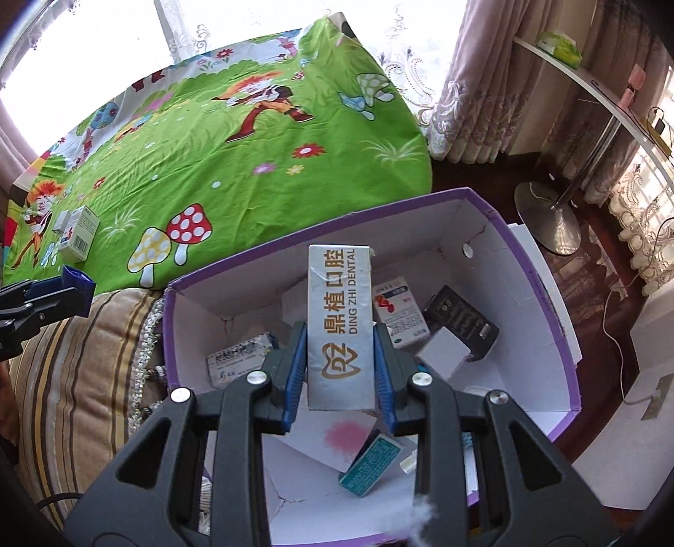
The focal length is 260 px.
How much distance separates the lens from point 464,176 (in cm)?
104.3

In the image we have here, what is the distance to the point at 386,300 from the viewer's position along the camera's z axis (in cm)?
25.4

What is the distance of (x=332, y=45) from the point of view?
0.303 m

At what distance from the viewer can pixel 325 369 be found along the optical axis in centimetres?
10.8

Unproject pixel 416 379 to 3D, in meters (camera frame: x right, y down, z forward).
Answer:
(0.025, 0.039, 0.076)

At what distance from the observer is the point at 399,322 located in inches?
9.59

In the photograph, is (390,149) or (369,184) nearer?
(369,184)

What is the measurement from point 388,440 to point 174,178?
383 mm

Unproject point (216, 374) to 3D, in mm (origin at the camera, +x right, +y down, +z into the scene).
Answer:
(-118, 107, 210)

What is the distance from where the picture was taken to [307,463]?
0.208 m

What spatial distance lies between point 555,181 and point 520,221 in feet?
1.908

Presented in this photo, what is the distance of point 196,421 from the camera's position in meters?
0.060

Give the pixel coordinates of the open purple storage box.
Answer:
(560, 336)

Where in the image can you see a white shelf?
[610,100]

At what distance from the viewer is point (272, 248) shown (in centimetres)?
20.7

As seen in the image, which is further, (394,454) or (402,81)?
(402,81)

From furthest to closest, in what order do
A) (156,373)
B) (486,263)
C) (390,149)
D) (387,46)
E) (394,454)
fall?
(387,46) > (390,149) > (486,263) > (394,454) > (156,373)

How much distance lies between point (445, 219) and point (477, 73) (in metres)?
0.732

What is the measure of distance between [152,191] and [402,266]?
33.6 centimetres
